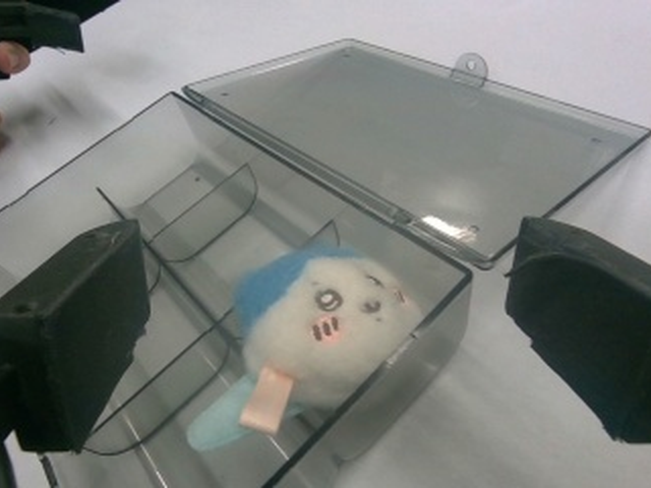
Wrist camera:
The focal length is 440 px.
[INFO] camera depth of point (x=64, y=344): 0.065 metres
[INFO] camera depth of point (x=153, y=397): 0.167 metres
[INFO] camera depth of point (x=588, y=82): 0.225 metres
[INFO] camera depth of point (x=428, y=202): 0.199 metres
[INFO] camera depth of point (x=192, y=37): 0.354 metres
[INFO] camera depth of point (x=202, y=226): 0.218 metres
